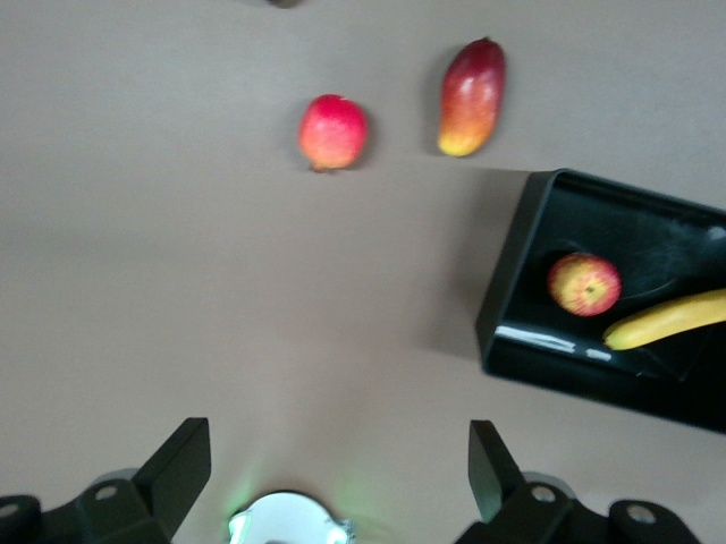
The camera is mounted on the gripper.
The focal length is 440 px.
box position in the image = [533, 278]
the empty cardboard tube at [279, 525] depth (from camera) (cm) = empty cardboard tube not visible
